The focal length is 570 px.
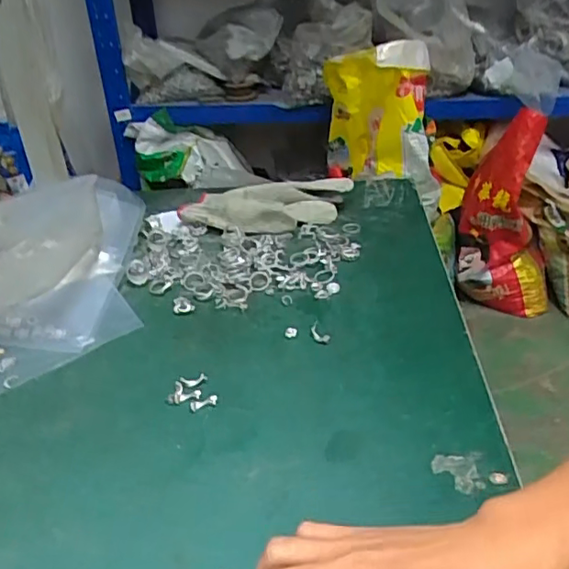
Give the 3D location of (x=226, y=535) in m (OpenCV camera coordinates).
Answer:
(-0.034, 0.148, 0.339)

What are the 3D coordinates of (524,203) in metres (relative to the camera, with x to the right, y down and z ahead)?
(0.689, -0.233, 1.647)

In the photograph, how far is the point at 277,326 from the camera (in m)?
0.511

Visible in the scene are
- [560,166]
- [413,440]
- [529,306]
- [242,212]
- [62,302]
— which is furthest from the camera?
[560,166]

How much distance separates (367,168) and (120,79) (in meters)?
0.779

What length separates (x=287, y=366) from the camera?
47.3 cm

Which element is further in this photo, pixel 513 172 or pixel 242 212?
pixel 513 172

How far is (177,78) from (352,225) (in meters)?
1.249

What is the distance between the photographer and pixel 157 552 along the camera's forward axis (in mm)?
332

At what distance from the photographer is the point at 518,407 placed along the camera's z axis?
1.505 m

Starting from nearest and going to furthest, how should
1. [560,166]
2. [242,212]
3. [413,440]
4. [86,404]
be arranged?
[413,440] < [86,404] < [242,212] < [560,166]

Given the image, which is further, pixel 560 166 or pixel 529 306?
pixel 560 166

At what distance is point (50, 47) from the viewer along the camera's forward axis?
624mm

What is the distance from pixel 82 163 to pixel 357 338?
202.0cm

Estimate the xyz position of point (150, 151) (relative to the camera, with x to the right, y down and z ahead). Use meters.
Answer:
(-0.410, -0.405, 1.751)

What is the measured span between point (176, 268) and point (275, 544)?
366 millimetres

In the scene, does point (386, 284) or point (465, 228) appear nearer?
point (386, 284)

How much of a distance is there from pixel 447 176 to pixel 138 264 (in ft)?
4.606

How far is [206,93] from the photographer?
175.4cm

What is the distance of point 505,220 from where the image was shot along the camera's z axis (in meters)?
1.633

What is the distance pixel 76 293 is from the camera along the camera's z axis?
54.9cm

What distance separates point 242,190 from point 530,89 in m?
1.316

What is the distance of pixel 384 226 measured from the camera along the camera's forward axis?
65.8cm
